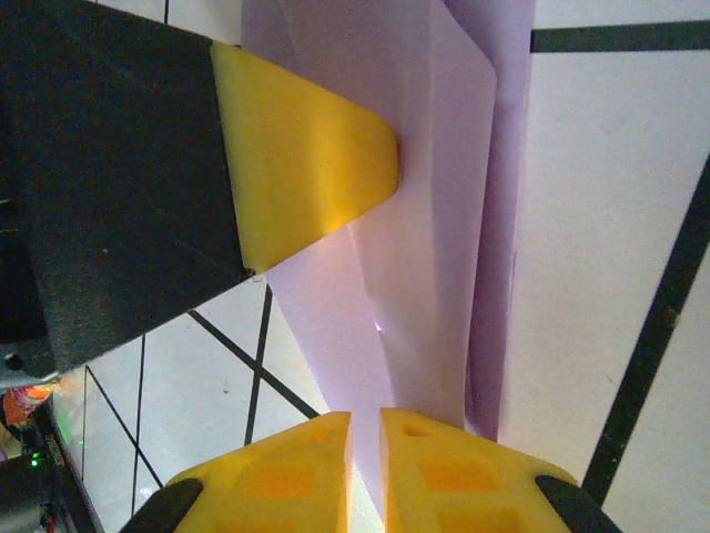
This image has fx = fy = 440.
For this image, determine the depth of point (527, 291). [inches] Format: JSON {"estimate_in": 3.2}
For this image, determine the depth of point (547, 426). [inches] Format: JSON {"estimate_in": 3.2}
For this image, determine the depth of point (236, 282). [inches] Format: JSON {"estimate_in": 2.7}
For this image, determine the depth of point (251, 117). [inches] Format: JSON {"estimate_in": 2.6}
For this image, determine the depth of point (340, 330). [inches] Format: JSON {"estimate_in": 4.6}
